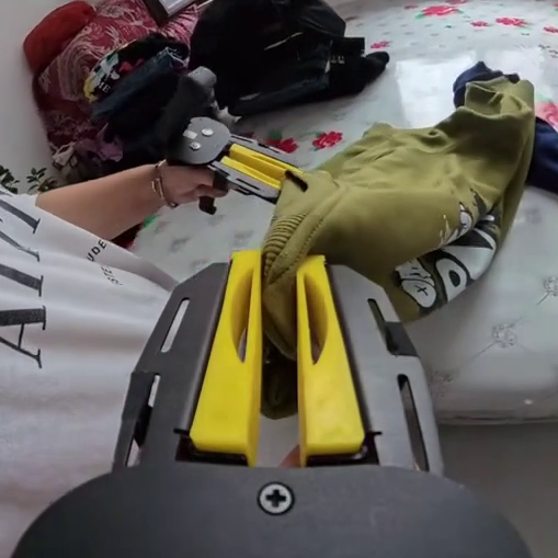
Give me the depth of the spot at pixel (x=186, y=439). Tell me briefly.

62 mm or so.

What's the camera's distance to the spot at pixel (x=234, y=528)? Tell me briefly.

About 42 mm from the camera.

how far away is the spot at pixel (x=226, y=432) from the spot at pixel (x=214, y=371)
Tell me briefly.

About 17 mm.

